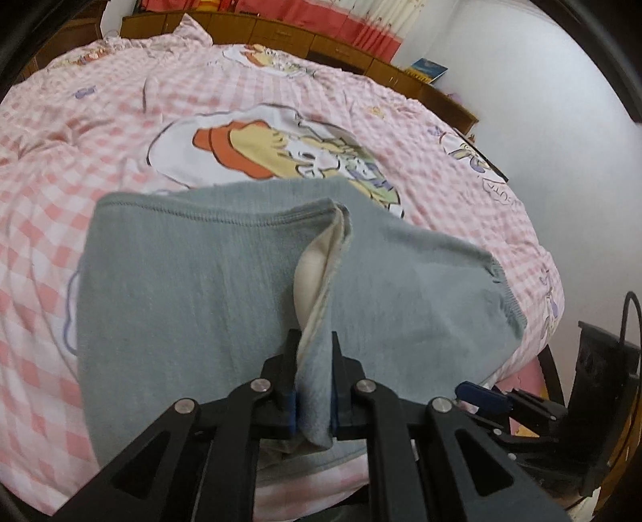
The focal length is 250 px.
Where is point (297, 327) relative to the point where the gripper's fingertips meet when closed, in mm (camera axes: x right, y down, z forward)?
(-8, -4, 7)

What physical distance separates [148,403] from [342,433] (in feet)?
0.323

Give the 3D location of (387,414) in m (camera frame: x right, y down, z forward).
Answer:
(0.023, 0.042, 0.062)

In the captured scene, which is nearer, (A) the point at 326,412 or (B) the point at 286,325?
(A) the point at 326,412

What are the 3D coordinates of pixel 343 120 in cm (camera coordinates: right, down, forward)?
(6.3, -29.7, 40.7)

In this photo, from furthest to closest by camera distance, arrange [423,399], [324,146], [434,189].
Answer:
[434,189] > [324,146] > [423,399]

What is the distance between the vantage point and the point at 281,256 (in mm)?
149

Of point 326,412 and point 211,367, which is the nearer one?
point 326,412

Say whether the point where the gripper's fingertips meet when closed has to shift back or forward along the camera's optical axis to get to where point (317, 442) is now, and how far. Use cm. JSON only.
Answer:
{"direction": "back", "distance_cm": 5.8}

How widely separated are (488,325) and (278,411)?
0.924 feet

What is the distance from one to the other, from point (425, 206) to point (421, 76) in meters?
2.765

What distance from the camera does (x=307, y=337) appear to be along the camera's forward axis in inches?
3.81

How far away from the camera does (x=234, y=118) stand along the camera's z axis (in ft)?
0.989

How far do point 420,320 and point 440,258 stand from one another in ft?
0.312

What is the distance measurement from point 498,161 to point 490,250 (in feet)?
6.298

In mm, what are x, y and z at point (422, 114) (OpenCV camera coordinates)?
(396, -565, 673)

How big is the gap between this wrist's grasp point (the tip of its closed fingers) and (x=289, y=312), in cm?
2.0

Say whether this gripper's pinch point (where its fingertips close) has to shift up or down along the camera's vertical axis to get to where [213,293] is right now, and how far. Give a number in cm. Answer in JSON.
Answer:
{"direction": "up", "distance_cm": 2.4}

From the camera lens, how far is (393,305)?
18.5 centimetres

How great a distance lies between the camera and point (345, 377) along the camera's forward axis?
0.087 m

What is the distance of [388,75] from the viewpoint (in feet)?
5.625

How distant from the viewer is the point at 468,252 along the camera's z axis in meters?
0.275

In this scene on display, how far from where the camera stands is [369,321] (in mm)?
170

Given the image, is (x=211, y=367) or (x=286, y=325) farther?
(x=286, y=325)

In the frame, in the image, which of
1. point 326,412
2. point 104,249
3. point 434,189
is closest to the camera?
point 326,412

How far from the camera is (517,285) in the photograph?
354 mm
